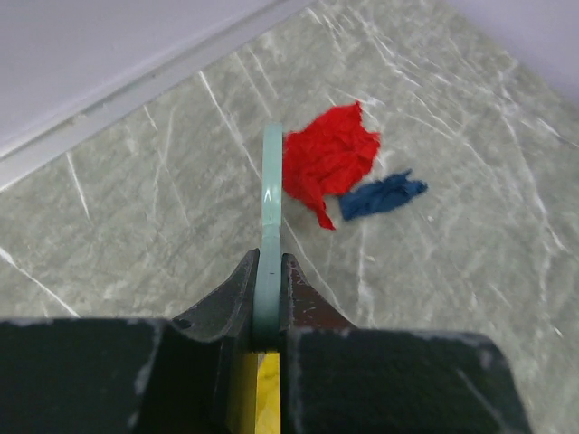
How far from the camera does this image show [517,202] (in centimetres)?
36.5

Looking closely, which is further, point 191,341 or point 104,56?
point 104,56

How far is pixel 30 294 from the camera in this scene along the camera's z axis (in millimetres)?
270

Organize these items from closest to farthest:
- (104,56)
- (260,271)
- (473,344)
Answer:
(473,344)
(260,271)
(104,56)

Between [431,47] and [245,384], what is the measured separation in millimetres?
471

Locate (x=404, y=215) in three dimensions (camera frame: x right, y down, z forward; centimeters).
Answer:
(11.2, -0.4, 34.1)

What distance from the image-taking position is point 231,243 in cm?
30.7

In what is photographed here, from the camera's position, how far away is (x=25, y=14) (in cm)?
24.8

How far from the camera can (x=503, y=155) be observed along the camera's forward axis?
1.263ft

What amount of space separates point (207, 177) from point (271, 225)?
0.633 ft

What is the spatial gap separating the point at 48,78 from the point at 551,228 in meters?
0.494

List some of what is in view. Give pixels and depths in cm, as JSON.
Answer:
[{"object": "red scrap", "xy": [330, 157], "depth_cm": 32.3}, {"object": "blue scrap", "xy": [381, 196], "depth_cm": 32.6}]

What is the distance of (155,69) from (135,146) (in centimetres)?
9.3

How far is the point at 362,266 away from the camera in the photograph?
1.039 feet

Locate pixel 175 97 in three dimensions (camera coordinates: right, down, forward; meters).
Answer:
(-0.112, -0.121, 0.350)

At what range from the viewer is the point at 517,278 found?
1.100 feet

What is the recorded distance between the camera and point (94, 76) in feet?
1.068

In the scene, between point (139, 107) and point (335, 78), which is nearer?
point (139, 107)
